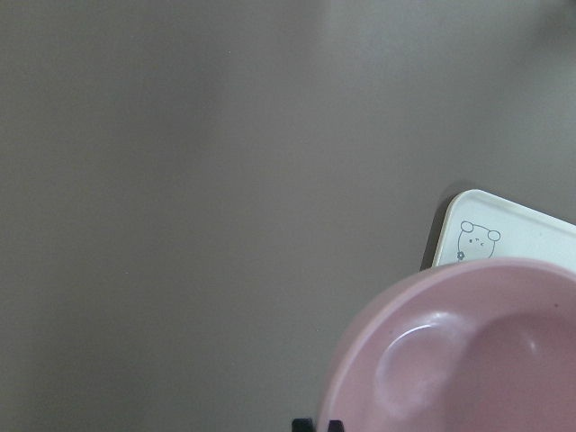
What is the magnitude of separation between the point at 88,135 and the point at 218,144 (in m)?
0.106

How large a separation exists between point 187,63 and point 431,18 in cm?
26.2

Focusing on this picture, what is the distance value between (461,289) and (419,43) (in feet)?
1.077

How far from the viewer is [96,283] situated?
0.350m

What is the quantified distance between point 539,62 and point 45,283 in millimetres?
571

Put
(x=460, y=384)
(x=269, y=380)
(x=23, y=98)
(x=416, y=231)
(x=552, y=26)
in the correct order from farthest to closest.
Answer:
1. (x=552, y=26)
2. (x=416, y=231)
3. (x=269, y=380)
4. (x=23, y=98)
5. (x=460, y=384)

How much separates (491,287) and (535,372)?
55 millimetres

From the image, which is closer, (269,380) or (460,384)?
(460,384)

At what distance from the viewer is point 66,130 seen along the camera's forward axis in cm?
33.6

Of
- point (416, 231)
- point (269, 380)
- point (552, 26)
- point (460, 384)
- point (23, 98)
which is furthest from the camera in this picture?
point (552, 26)

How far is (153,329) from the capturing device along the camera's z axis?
14.47 inches

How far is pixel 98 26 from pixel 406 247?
355 millimetres

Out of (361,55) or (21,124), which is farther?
(361,55)

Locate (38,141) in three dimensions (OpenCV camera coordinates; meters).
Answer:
(-0.197, -0.061, 0.330)

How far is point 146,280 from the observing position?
0.363 m

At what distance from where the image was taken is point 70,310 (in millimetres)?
345

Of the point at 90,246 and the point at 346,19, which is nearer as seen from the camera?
the point at 90,246

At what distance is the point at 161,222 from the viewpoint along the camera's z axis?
36.4cm

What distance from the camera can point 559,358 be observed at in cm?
20.5

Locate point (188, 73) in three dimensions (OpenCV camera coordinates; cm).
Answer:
(-8.7, -12.6, 36.4)

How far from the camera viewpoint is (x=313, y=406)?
425 millimetres

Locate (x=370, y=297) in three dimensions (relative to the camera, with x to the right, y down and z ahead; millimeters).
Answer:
(86, 83, 439)

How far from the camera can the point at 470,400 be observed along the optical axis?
8.62 inches
